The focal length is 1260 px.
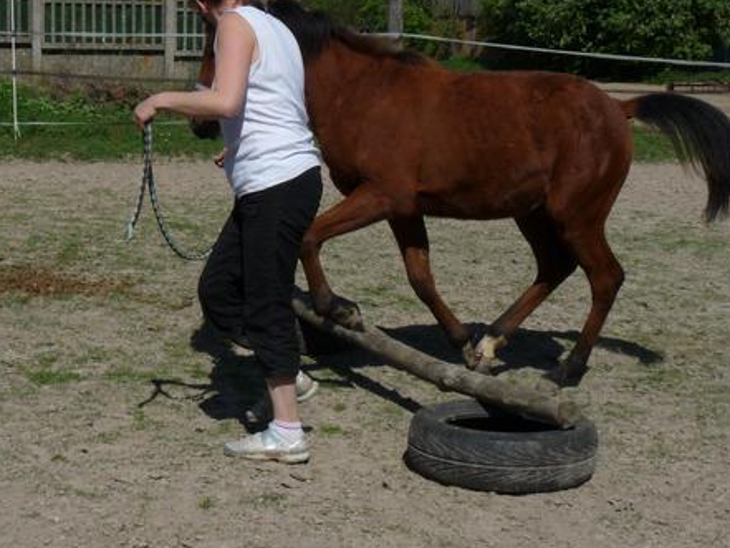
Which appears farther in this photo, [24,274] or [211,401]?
[24,274]

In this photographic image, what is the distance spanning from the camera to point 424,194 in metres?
5.59

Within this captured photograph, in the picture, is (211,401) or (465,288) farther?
(465,288)

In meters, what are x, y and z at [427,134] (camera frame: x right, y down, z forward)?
(0.28, -0.61, 5.54)

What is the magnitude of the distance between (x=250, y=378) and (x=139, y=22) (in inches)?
560

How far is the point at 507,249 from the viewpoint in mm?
9369

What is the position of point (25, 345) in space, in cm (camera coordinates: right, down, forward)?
(-166, 35, 614)

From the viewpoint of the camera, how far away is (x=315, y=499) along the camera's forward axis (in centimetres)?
432

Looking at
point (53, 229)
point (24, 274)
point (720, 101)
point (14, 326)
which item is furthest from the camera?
point (720, 101)

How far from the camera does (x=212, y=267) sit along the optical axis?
4.92m

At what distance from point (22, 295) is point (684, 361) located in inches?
143

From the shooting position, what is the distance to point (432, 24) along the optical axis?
134ft

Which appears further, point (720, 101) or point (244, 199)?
point (720, 101)

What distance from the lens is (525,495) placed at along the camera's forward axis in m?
4.46

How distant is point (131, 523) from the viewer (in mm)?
4018

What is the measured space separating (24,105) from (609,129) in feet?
38.2

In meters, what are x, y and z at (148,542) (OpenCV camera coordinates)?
(-0.67, 0.82, 3.88)

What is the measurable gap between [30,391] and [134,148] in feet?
30.1

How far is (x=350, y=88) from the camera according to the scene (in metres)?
5.50

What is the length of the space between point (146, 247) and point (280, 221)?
4.58 metres

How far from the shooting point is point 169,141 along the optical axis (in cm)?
1502

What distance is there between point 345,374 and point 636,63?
28.4 m

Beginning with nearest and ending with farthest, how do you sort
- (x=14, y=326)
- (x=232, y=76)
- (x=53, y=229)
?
(x=232, y=76) → (x=14, y=326) → (x=53, y=229)
